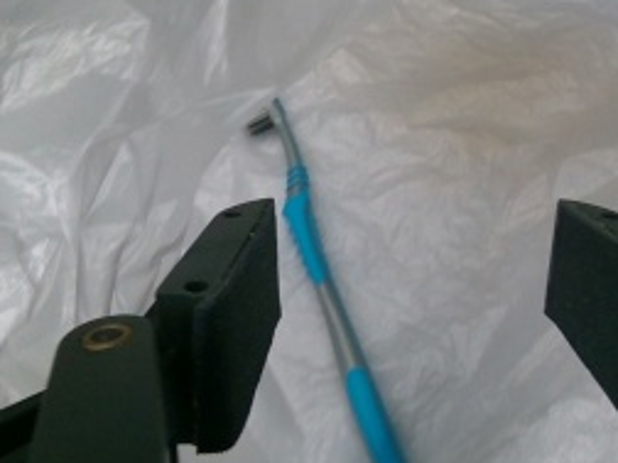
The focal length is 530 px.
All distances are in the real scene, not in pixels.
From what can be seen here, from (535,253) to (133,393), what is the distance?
151 mm

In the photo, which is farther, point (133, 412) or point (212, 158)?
point (212, 158)

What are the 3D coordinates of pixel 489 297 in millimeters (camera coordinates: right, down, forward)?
(60, 22, 172)

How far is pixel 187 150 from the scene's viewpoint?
0.231 m

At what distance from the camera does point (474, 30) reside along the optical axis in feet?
0.784

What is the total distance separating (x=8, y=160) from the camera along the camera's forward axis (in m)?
0.249

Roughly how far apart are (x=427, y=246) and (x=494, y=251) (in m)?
0.023

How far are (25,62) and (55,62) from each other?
1.6 centimetres

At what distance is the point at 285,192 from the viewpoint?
210mm

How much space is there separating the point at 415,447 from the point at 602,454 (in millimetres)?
54

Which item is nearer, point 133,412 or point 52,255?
point 133,412

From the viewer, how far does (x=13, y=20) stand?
0.304 m

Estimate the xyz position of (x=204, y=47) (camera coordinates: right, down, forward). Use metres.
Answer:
(-0.049, -0.088, 0.264)

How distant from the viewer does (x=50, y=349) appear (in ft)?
0.645

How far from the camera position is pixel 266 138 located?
0.227 m

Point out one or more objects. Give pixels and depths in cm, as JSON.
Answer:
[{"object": "blue toothbrush", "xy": [332, 297], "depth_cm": 17.6}]

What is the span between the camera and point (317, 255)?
0.185 m

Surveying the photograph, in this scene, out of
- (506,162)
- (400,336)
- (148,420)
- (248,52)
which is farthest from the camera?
(248,52)
